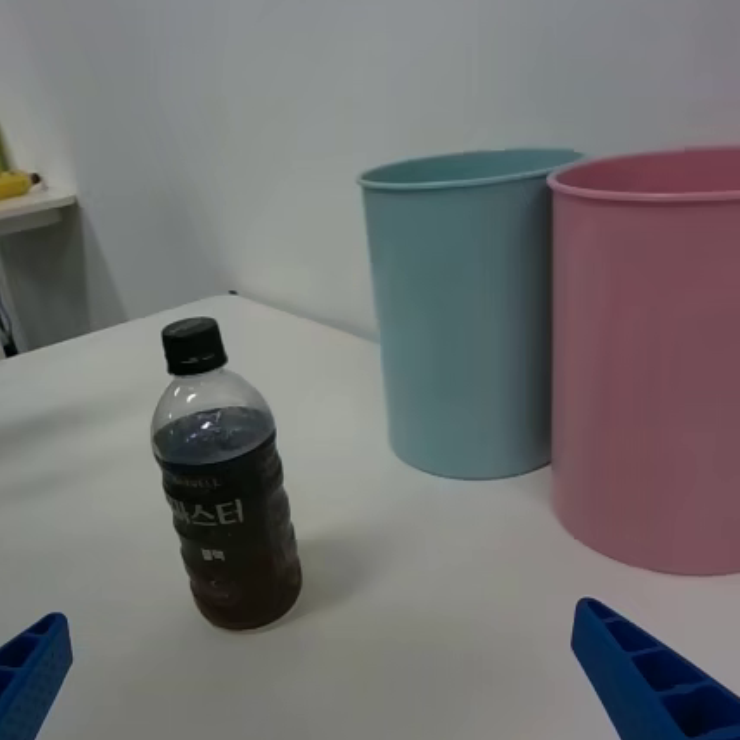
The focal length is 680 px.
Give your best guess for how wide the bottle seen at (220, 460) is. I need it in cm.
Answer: approx. 6.4 centimetres
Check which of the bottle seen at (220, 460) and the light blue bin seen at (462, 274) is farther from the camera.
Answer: the light blue bin
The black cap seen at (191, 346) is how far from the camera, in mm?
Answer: approx. 342 millimetres
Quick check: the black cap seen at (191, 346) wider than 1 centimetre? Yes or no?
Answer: yes
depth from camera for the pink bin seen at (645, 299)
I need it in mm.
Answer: approx. 341 millimetres
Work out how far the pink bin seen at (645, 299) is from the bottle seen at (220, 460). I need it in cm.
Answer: approx. 23.1 centimetres
